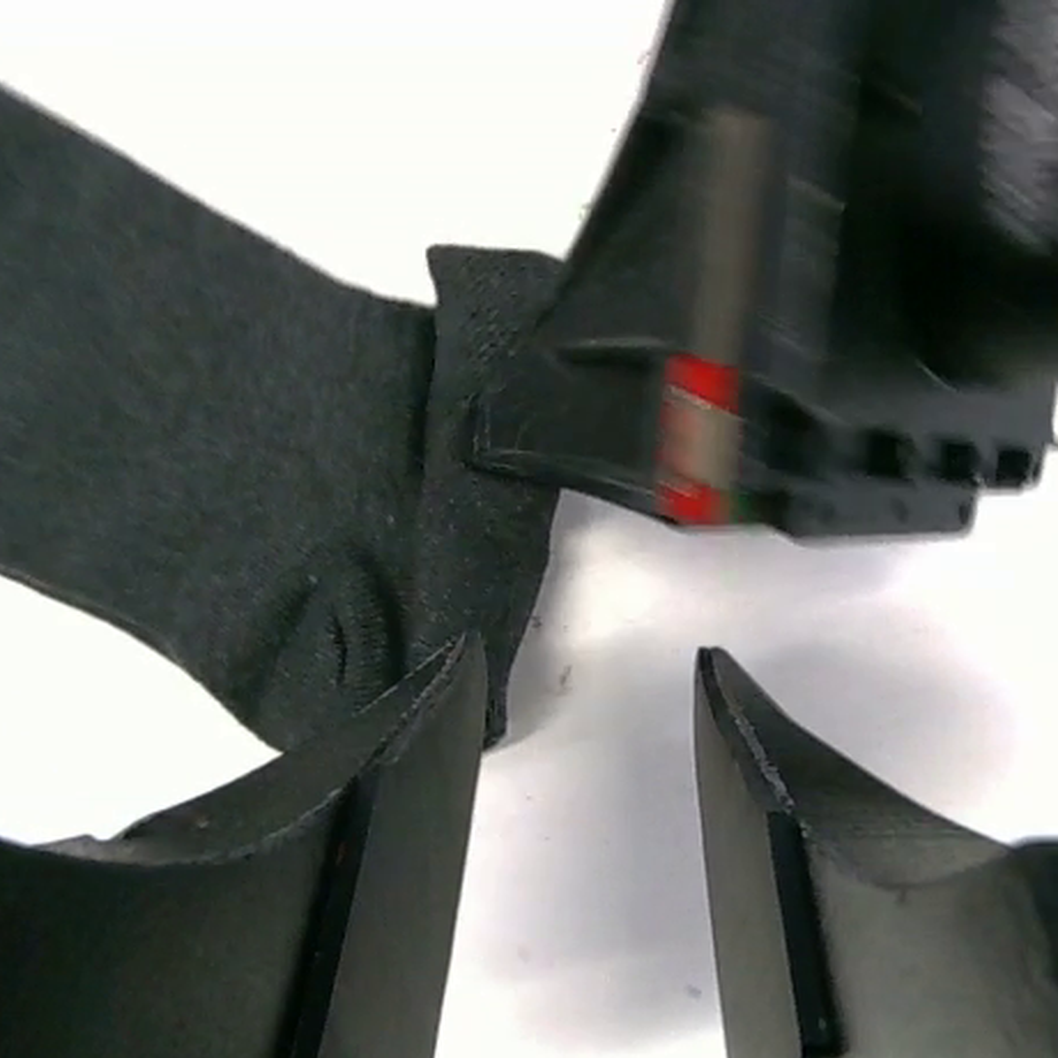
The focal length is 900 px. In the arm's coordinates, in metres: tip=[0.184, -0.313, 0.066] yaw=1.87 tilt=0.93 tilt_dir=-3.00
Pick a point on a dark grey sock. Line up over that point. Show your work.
Dark grey sock: pixel (192, 435)
Where the gripper would land: (548, 644)
Error right in the image ≈ -0.078 m
Error up in the image ≈ 0.044 m
Image right, in the arm's axes = (cos(yaw), sin(yaw)) = (cos(1.87), sin(1.87)) = (-0.295, 0.956)
Image up, in the arm's axes = (-sin(yaw), cos(yaw)) = (-0.956, -0.295)
Move = error right · image right + error up · image up = -0.078 · (-0.295, 0.956) + 0.044 · (-0.956, -0.295) = (-0.019, -0.088) m
Goal = tip + move = (0.184, -0.313) + (-0.019, -0.088) = (0.165, -0.401) m
Length of the move = √((-0.019)² + (-0.088)²) = 0.090 m
Already lined up (within 0.02 m)? 0.090 ≥ 0.02, so no
